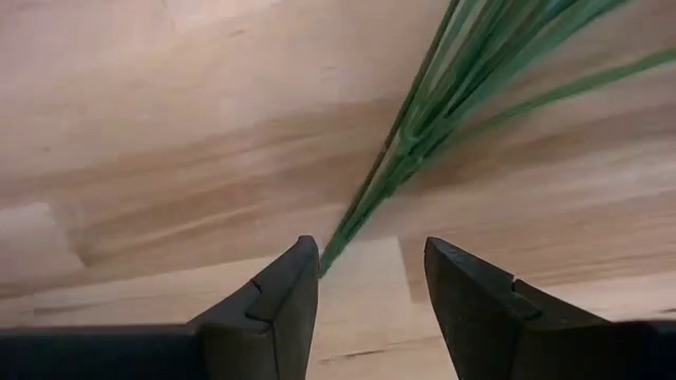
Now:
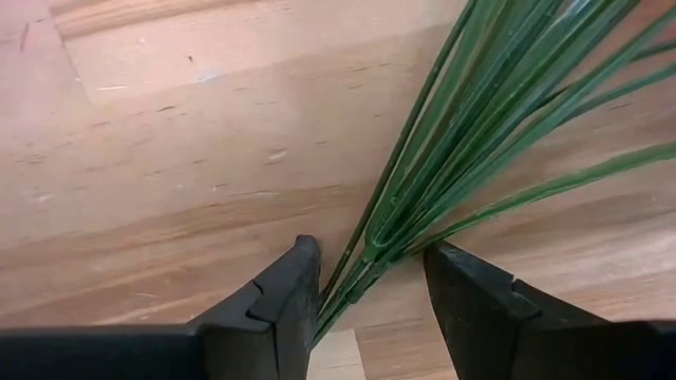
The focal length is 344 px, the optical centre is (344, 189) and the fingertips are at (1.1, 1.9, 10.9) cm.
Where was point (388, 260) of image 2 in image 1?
[420, 155]
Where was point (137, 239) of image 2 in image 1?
[216, 153]
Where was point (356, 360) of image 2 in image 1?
[400, 267]
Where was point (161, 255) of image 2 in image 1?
[235, 167]
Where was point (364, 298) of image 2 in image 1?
[399, 194]
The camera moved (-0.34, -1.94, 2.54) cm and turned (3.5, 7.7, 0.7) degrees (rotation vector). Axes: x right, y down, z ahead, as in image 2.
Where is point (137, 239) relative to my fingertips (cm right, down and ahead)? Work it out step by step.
In image 1: (216, 153)
Lens distortion: small
Corrected for the turn = (216, 153) rotated by (-3.5, -7.7, -0.7) degrees = (161, 175)
Shift in y = 175 − 239 = -64 px
Pixels from centre = 175 − 189 = -14 px
Depth = (focal length × move down − pixels from centre × move ahead) ÷ shift = (344 × (-1.94) − (-14) × 2.54) ÷ (-64) = (-667.36 − (-35.56)) ÷ (-64) = -631.8 ÷ (-64) = 9.9 cm
Right of the camera = (x − centre x) × depth ÷ focal length = (137 − 344) × 9.9 ÷ 344 = -6.0 cm
Down from the camera = (y − centre y) × depth ÷ focal length = (239 − 189) × 9.9 ÷ 344 = 1.4 cm
From the fingertips = (right, down, depth) − fingertips = (-6.0, 1.4, 9.9) − (1.1, 1.9, 10.9) = (-7.1, -0.5, -1.0) cm
Would the fingertips close on that exact spot? no
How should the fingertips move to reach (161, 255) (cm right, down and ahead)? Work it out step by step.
In image 1: (235, 167)
Lens distortion: small
Corrected for the turn = (235, 167) rotated by (-3.5, -7.7, -0.7) degrees = (182, 189)
Shift in y = 189 − 255 = -66 px
Pixels from centre = 189 − 189 = 0 px
Depth = (focal length × move down − pixels from centre × move ahead) ÷ shift = (344 × (-1.94) − 0 × 2.54) ÷ (-66) = (-667.36 − 0) ÷ (-66) = -667.36 ÷ (-66) = 10.1 cm
Right of the camera = (x − centre x) × depth ÷ focal length = (161 − 344) × 10.1 ÷ 344 = -5.4 cm
Down from the camera = (y − centre y) × depth ÷ focal length = (255 − 189) × 10.1 ÷ 344 = 1.9 cm
From the fingertips = (right, down, depth) − fingertips = (-5.4, 1.9, 10.1) − (1.1, 1.9, 10.9) = (-6.5, 0.0, -0.8) cm
Would the fingertips close on that exact spot? no
